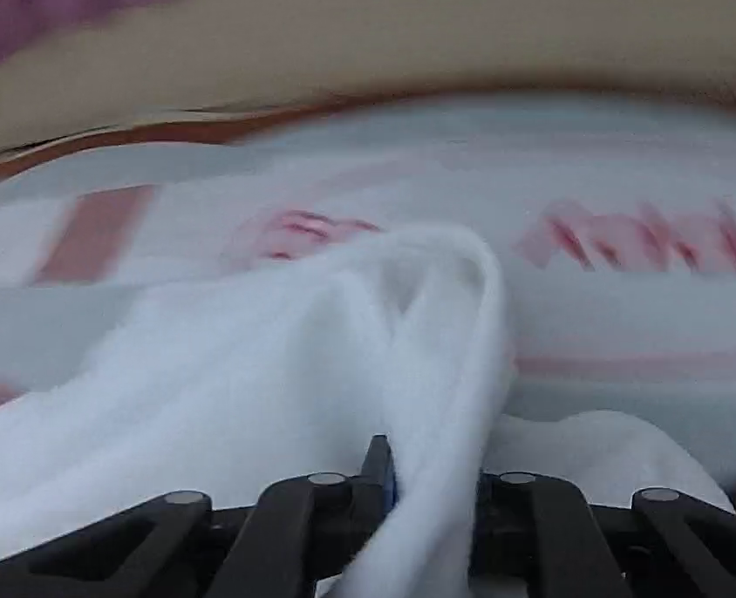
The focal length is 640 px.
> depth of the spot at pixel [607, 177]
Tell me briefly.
Looks like 22.0 cm.
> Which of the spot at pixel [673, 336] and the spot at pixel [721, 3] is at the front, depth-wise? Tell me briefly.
The spot at pixel [673, 336], it seems.
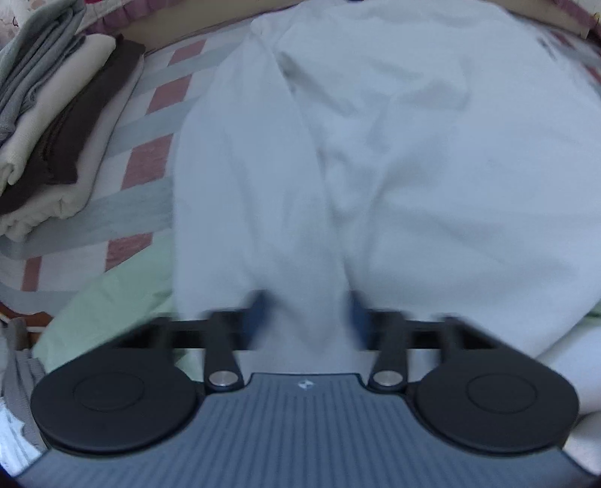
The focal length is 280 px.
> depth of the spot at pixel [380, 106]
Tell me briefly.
Looks like 23.8 cm.
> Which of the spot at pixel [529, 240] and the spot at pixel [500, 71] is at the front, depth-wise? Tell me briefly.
The spot at pixel [529, 240], it seems.
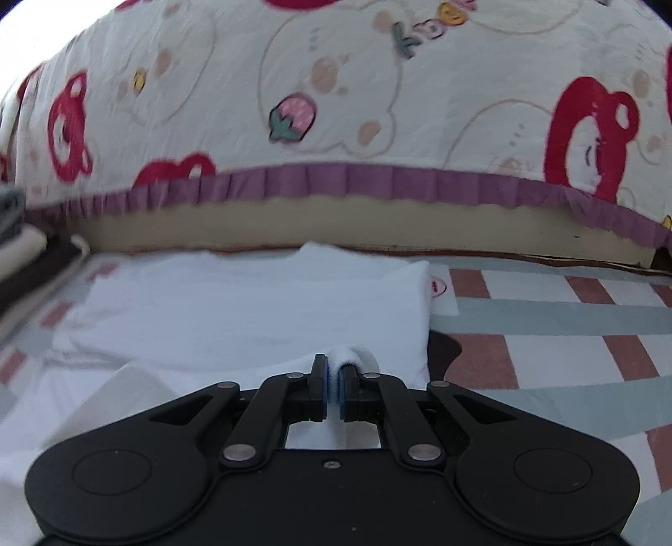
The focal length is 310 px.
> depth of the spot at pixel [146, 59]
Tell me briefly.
Looks like 33.9 cm.
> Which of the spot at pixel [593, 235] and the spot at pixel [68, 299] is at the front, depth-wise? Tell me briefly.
The spot at pixel [593, 235], it seems.
